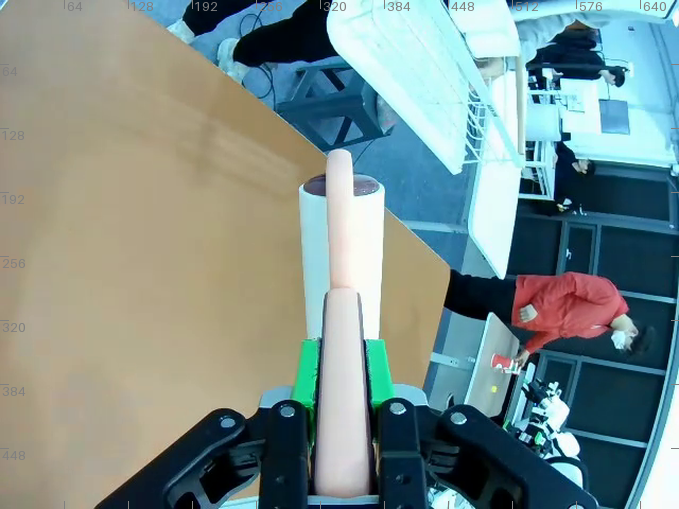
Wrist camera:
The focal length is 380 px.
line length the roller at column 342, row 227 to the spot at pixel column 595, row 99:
4489 millimetres
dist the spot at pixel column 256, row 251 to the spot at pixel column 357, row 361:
419 millimetres
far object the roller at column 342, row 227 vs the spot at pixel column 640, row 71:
The spot at pixel column 640, row 71
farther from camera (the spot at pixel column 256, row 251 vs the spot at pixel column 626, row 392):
The spot at pixel column 626, row 392
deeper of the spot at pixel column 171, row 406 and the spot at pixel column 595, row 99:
The spot at pixel column 595, row 99
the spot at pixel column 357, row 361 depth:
129 millimetres
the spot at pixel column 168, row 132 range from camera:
397 millimetres
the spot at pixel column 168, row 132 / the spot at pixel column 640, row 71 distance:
5301 millimetres
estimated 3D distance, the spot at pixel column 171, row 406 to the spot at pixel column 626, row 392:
4464 millimetres
